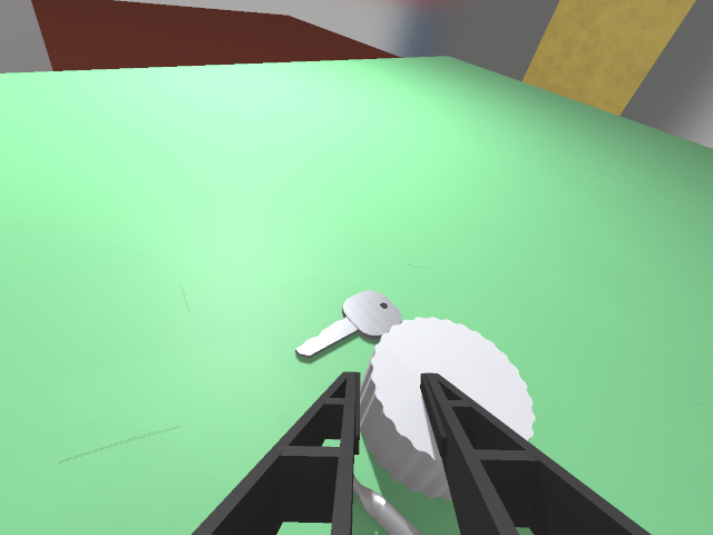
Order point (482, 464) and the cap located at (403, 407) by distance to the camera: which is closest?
point (482, 464)

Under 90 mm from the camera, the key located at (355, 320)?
nope

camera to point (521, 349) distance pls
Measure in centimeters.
about 17.7 cm

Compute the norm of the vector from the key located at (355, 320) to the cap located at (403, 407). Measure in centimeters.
about 5.8 cm

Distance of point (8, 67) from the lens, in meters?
about 1.237 m

